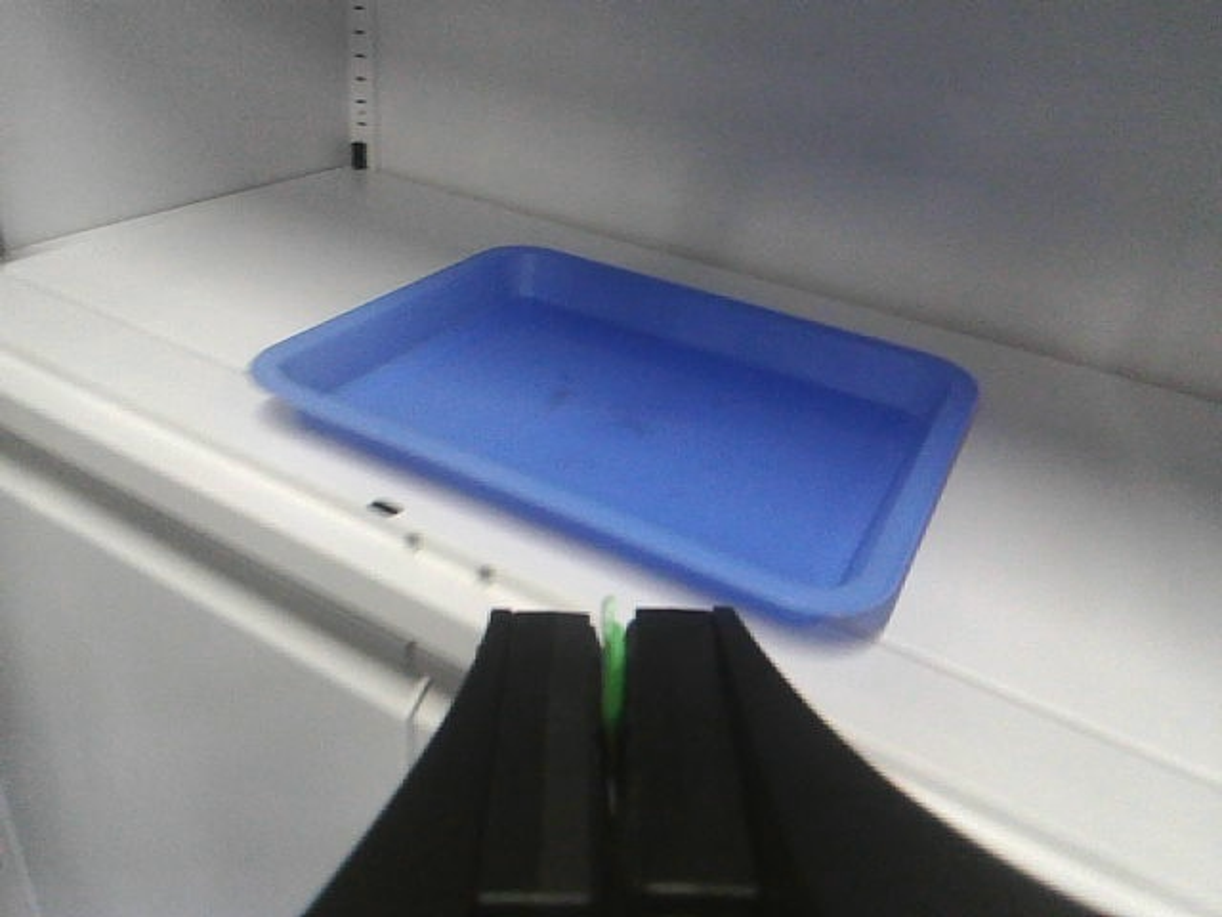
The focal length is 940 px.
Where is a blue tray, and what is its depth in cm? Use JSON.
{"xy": [760, 453], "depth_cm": 49.1}
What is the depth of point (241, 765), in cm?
49.5
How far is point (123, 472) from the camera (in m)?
0.463
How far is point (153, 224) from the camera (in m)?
0.710
